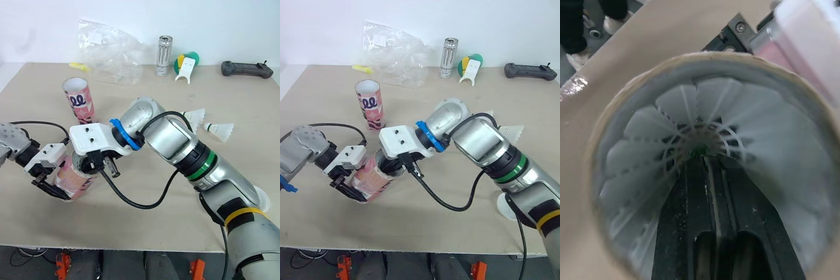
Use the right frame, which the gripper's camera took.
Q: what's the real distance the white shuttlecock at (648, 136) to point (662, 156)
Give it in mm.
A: About 14 mm
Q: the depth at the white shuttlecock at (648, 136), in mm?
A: About 85 mm
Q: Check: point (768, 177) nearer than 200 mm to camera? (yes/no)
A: Yes
